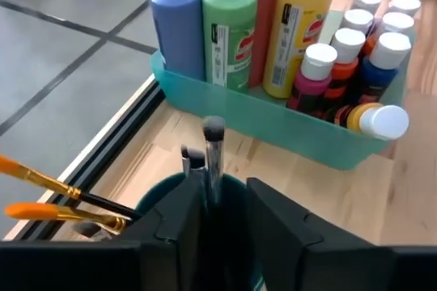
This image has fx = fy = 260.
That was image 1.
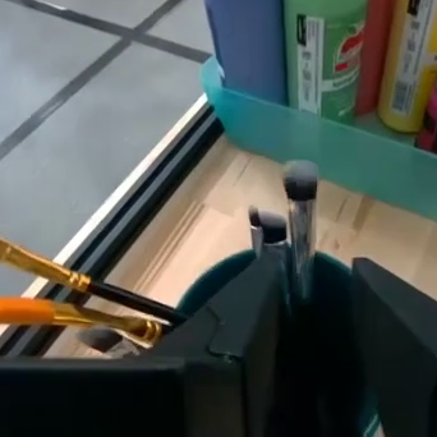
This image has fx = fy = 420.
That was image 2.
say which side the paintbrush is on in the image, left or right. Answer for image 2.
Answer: Left
